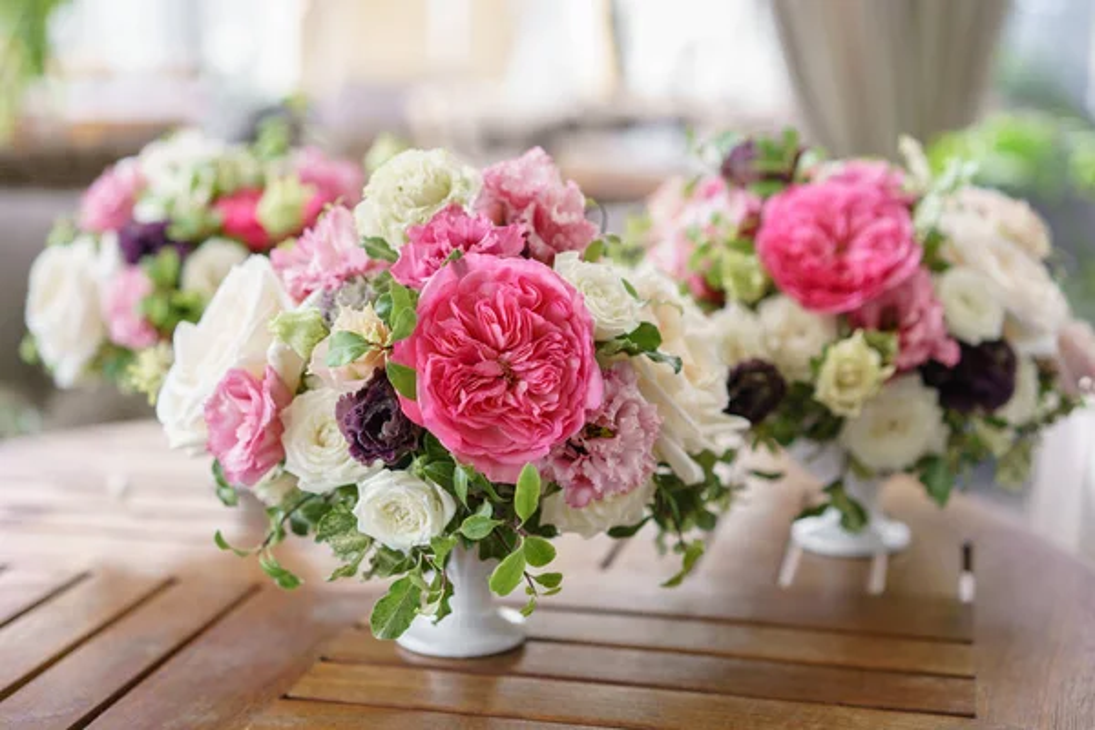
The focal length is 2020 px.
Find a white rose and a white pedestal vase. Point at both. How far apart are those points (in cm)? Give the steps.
White rose: at (225, 349), depth ≈ 115.5 cm
White pedestal vase: at (468, 617), depth ≈ 119.9 cm
Offset across the image ≈ 21.0 cm
Depth offset = 119.9 − 115.5 = 4.4 cm
Distance = √(offset across the image² + depth offset²) = √(21.0² + 4.4²) = 21.5 cm
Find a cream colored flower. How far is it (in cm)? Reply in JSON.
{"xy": [896, 427], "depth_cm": 132.1}
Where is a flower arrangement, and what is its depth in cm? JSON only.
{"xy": [453, 385], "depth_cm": 103.8}
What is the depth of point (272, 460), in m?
1.113
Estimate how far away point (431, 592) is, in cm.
107.9
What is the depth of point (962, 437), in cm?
133.8
